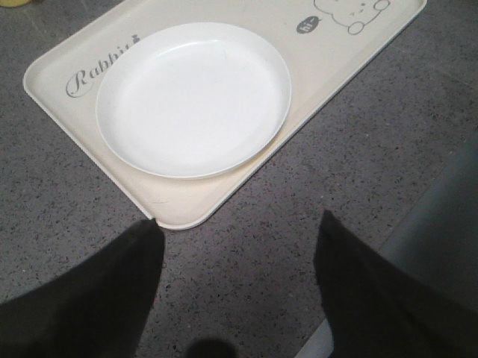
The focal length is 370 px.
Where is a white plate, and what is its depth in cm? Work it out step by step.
Pixel: (195, 100)
Edges: (97, 100), (290, 100)
Apparent size = 290 - 97 = 193 px
Physical size ≈ 18.2 cm
Distance from the camera = focal length * physical size / apparent size = 370 * 18.2 / 193 = 34.9 cm
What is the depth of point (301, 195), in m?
0.306
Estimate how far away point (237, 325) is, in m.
0.261
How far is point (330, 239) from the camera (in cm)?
10.8
